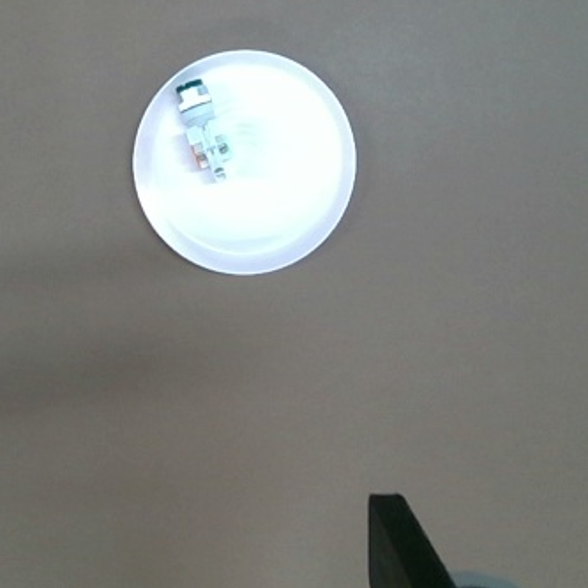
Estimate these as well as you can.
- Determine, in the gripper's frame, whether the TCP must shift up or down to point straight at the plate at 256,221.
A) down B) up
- B) up
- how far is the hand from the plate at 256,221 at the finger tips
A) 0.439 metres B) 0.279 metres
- A) 0.439 metres
